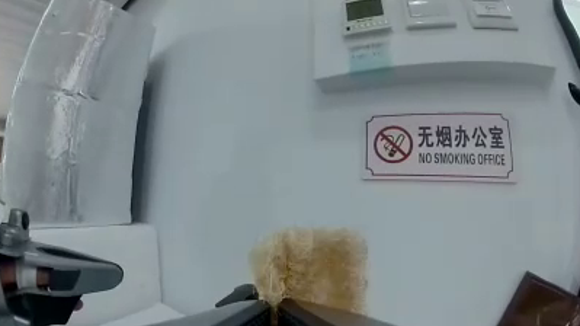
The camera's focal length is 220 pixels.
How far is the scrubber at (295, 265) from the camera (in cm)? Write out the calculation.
True size: about 6.5 cm
Endpoints: (248, 261), (366, 272)
Apparent size = sqrt((366 - 248)^2 + (272 - 261)^2) = 119 px
Distance from the camera = focal length * true size / apparent size = 220 * 6.5 / 119 = 12.0 cm
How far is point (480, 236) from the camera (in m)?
0.264
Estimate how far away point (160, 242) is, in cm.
60.5
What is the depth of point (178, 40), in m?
0.658
